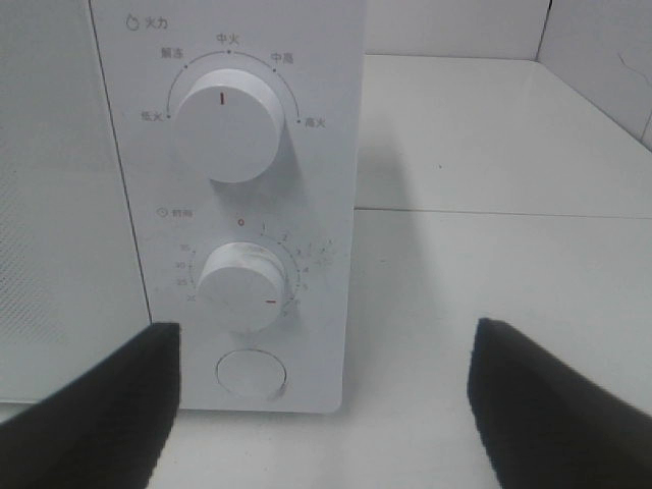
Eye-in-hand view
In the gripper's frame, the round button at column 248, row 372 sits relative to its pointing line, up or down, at 3.5 inches down.
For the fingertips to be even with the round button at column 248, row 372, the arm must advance 4.5 inches.
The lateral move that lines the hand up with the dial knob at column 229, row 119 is 1.2 inches to the left.
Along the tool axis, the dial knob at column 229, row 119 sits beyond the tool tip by 2.9 inches.
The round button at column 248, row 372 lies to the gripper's left.
